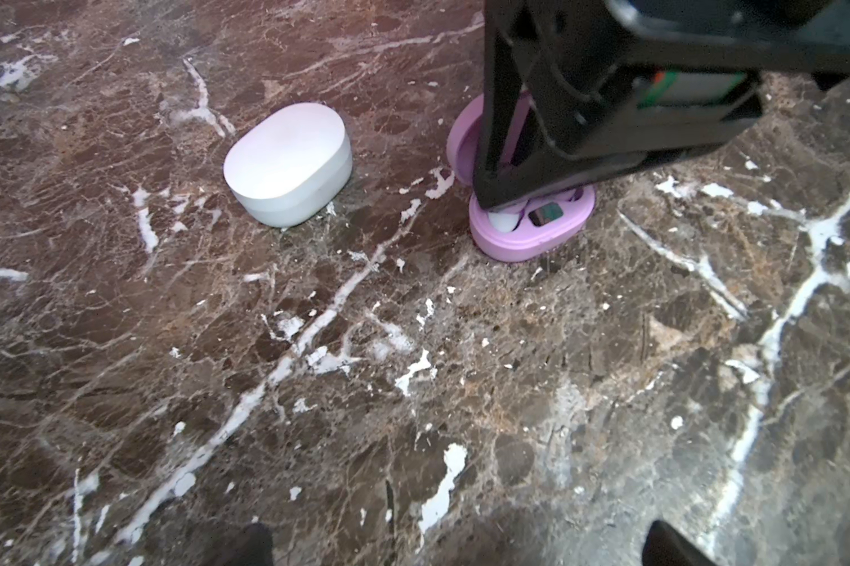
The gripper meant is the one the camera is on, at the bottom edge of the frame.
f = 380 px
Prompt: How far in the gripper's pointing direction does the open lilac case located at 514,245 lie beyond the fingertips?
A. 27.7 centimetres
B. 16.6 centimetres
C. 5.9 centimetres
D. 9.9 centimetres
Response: D

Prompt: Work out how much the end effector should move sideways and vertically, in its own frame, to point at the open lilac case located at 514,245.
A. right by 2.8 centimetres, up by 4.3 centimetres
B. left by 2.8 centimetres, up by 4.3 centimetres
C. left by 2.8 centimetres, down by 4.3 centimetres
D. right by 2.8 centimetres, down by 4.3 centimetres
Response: A

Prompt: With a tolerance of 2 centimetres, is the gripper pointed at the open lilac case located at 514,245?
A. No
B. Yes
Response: A

